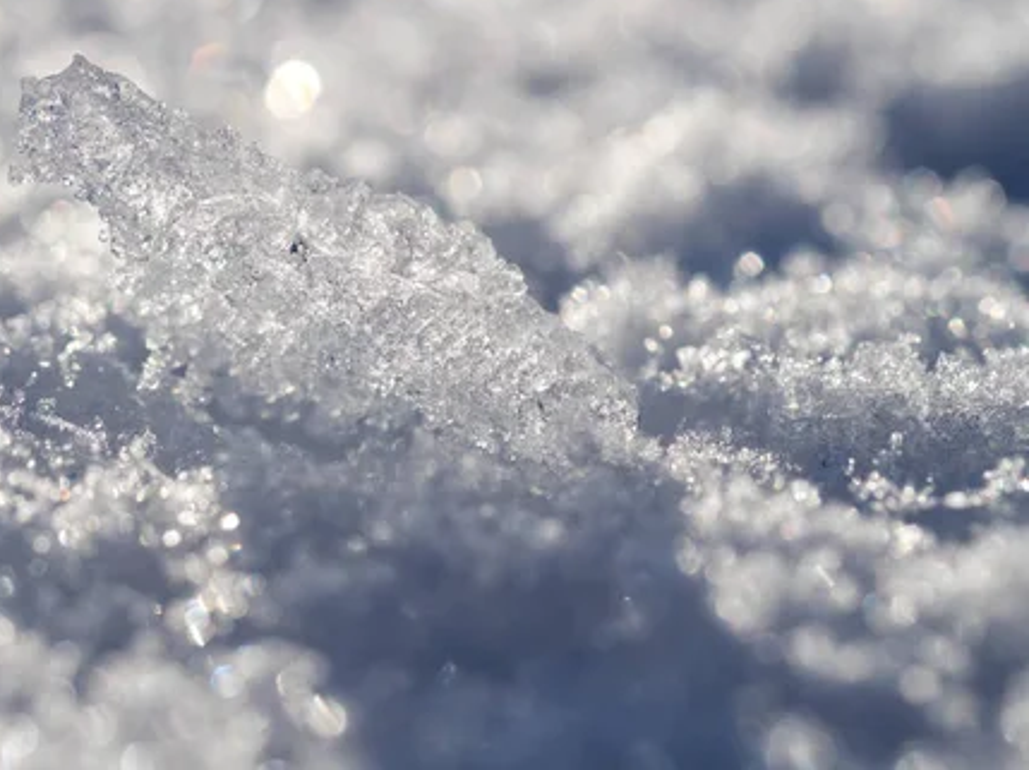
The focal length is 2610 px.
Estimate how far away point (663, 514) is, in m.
0.16
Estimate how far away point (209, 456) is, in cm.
16.6
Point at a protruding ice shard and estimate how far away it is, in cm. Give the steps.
Location: (310, 284)
Endpoints: (22, 130), (617, 442)
Size in the image = √((617 - 22)² + (442 - 130)²) = 672 px
Real size ≈ 4.5 cm
Distance = focal length · real size / size in the image = 2610 · 4.5 / 672 = 17.5 cm
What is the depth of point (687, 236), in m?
0.19
